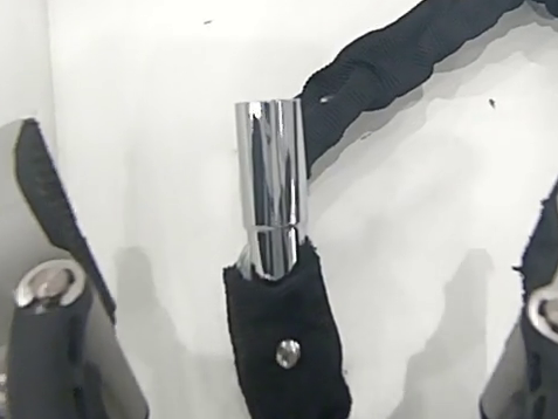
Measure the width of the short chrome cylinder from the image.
Roughly 0.6 in.
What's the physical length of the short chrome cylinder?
Roughly 1.6 in.
